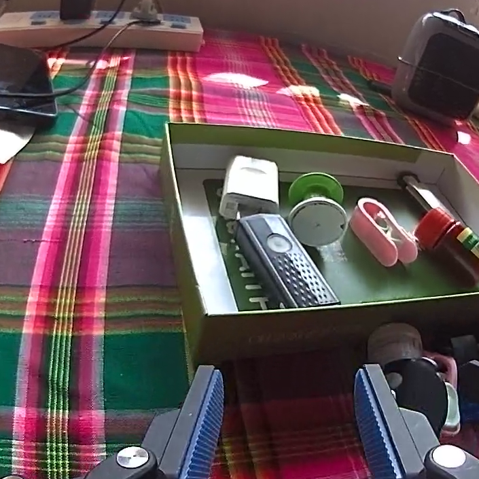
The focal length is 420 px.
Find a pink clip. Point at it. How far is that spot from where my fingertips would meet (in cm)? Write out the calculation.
Where the fingertips would meet: pixel (284, 377), depth ≈ 13.1 cm
Pink clip: pixel (390, 244), depth ≈ 25.0 cm
Ahead = object depth - fingertip depth = 25.0 - 13.1 = 11.9 cm
Right of the fingertips ≈ 6.4 cm
Down from the fingertips ≈ -5.0 cm
Straight-line distance = √(ahead² + right² + down²) = √(11.9² + 6.4² + (-5.0)²) = 14.4 cm
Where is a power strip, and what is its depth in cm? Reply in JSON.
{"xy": [39, 29], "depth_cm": 34.6}
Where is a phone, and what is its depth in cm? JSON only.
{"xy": [1, 68], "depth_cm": 26.6}
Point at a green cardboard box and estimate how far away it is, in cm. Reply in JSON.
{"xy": [227, 314], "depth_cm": 15.6}
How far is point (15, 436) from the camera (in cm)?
13.1
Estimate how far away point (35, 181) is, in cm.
22.5
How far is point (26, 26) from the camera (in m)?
0.341
